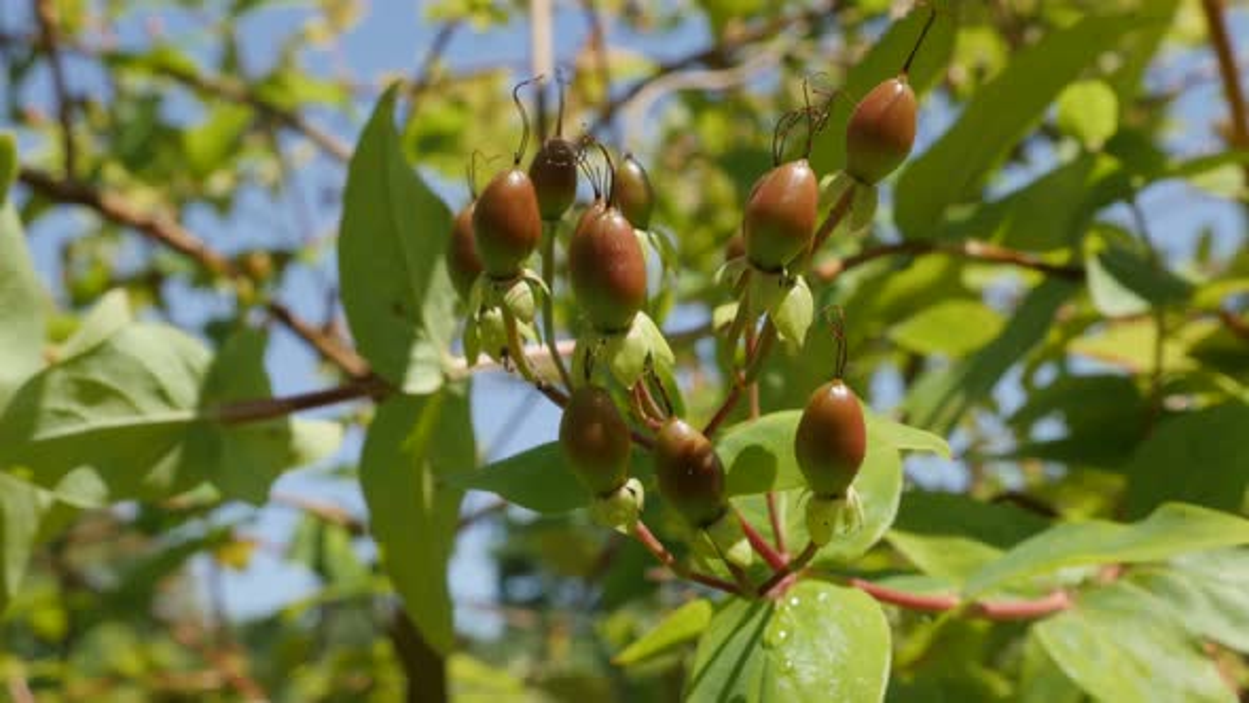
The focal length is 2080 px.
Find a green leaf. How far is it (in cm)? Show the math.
Location: (394, 261)
Edge pixels: (377, 102), (411, 392)
Apparent size = √((411 - 377)² + (392 - 102)²) = 292 px
Real size ≈ 2.9 cm
Distance from the camera = focal length × real size / apparent size = 2080 × 2.9 / 292 = 20.7 cm
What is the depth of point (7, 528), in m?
0.23
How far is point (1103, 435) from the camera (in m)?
0.24
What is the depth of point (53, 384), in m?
0.20
